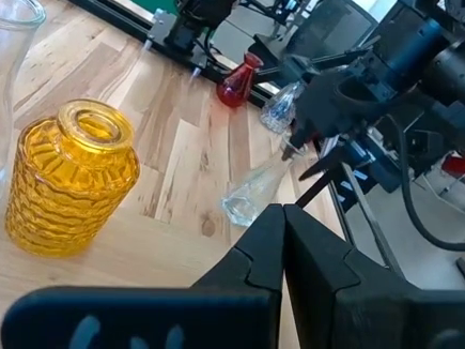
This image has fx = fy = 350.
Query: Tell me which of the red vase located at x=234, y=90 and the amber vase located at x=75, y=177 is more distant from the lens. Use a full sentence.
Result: Of the red vase located at x=234, y=90 and the amber vase located at x=75, y=177, the camera is farther from the red vase.
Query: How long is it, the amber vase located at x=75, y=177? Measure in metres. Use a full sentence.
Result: The longest visible dimension of the amber vase located at x=75, y=177 is 0.109 metres.
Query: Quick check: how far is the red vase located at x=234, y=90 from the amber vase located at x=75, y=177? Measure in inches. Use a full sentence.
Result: The segment joining the red vase located at x=234, y=90 and the amber vase located at x=75, y=177 has a length of 19.6 inches.
